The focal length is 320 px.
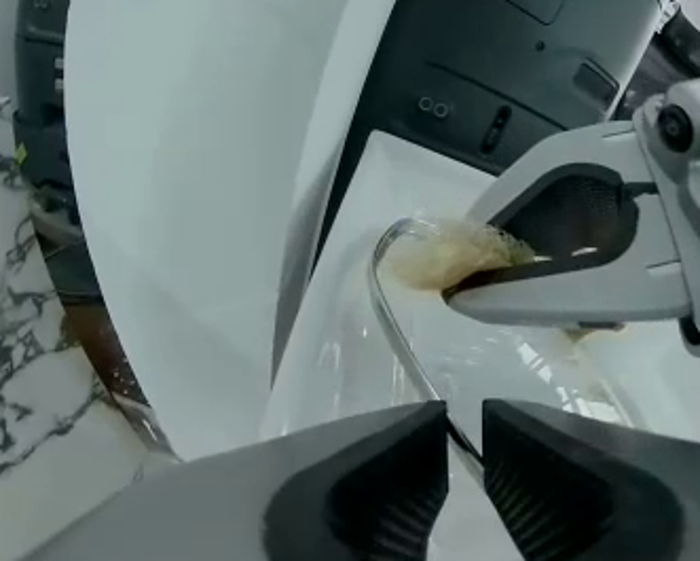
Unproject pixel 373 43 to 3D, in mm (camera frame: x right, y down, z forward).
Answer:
(10, -259, 303)

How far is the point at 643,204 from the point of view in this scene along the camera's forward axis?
8.3 centimetres

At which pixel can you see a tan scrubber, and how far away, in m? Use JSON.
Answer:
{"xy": [440, 261], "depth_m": 0.125}

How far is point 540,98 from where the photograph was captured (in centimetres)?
40.8

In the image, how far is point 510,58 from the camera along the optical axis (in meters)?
0.371

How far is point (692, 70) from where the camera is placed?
52.5 centimetres

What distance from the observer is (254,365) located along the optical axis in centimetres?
36.6

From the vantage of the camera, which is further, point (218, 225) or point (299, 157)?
point (218, 225)

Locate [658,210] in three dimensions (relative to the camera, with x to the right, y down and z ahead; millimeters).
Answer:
(111, -24, 79)

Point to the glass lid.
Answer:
[413, 324]

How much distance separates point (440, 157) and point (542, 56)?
10.16 inches

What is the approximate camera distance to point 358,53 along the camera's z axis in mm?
251

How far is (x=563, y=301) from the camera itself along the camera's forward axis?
0.332 ft

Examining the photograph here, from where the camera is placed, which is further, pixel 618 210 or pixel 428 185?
pixel 428 185

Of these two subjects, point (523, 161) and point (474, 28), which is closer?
point (523, 161)

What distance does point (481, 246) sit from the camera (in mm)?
120

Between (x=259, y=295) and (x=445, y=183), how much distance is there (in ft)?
0.798

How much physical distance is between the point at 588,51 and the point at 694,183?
51.3cm

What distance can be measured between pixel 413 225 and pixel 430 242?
16.5 cm
